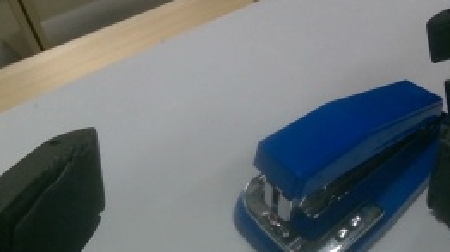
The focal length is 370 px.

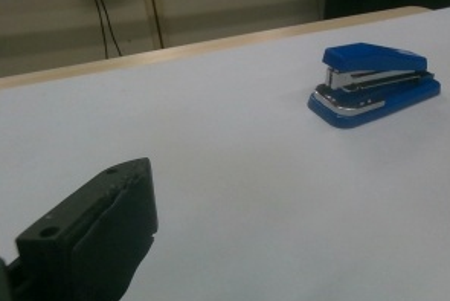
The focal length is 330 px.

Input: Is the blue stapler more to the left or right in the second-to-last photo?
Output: Right
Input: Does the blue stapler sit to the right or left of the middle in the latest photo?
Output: Right
